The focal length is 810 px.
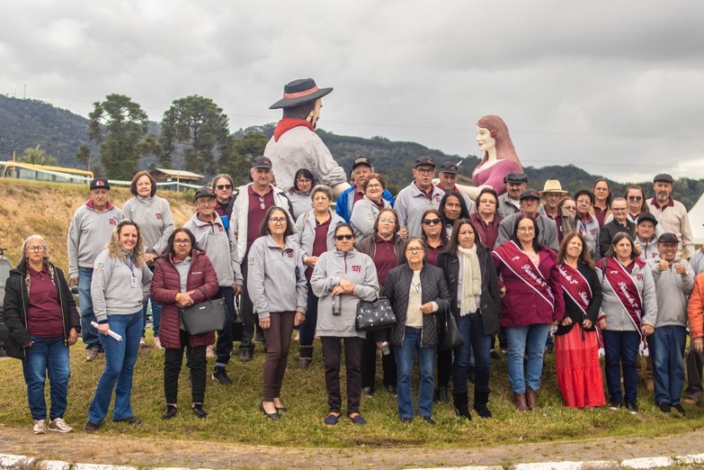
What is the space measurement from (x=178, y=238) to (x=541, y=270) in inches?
140

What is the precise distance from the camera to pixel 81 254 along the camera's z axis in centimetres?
911

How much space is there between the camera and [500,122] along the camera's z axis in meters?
11.9

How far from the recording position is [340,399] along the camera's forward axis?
763cm

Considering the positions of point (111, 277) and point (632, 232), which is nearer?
point (111, 277)

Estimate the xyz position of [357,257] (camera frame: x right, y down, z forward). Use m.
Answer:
(0.05, 0.22, 7.63)

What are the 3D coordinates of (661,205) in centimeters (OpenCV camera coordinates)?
(374, -35, 962)

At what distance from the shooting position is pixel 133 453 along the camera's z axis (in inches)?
265

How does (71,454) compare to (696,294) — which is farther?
(696,294)

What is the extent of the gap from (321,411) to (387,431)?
903 mm

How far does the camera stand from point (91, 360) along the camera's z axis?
9.76 m

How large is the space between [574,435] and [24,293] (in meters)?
5.16

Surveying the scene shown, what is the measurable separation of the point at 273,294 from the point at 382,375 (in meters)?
1.89

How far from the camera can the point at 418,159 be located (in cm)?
873

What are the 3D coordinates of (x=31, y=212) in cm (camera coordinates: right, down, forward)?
(-1344, -97, 3449)

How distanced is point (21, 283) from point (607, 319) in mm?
5640

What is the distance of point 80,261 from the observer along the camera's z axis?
30.0 feet

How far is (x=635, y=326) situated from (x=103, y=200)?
5893 millimetres

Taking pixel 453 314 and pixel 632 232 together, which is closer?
pixel 453 314

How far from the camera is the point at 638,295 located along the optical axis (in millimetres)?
8182

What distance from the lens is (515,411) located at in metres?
7.91
